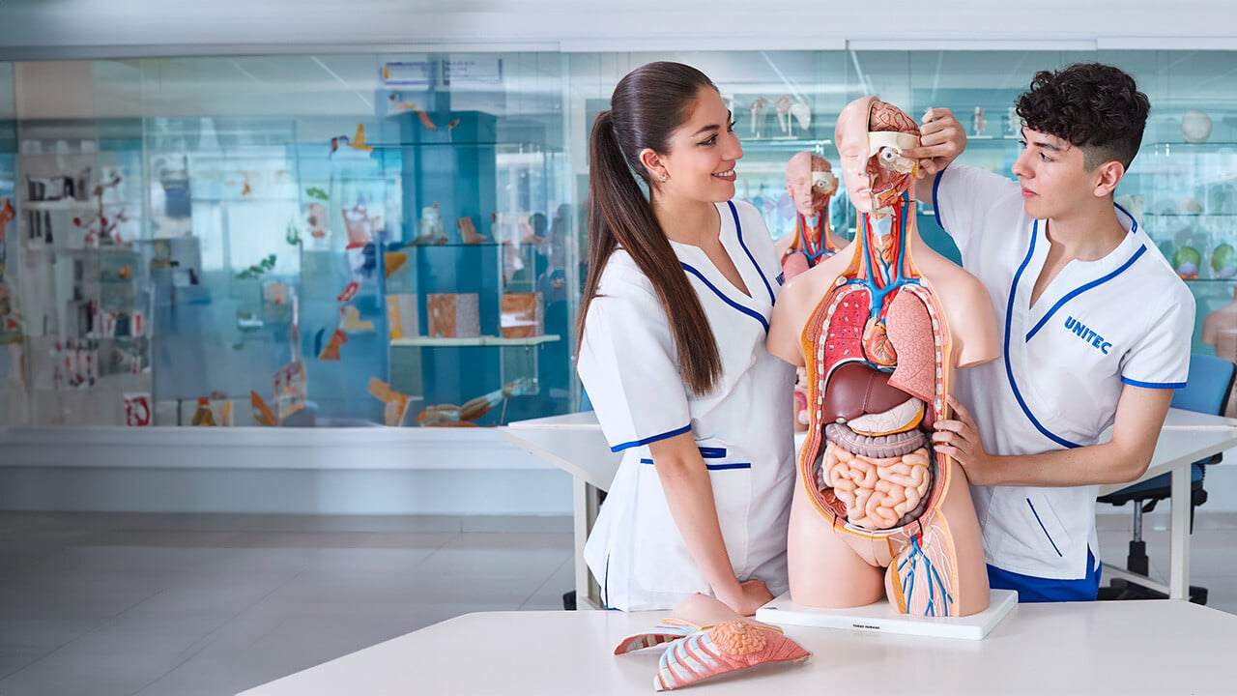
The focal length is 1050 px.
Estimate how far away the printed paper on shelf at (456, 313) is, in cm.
587.5
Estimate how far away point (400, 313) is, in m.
5.938
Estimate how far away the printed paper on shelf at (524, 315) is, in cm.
583.6
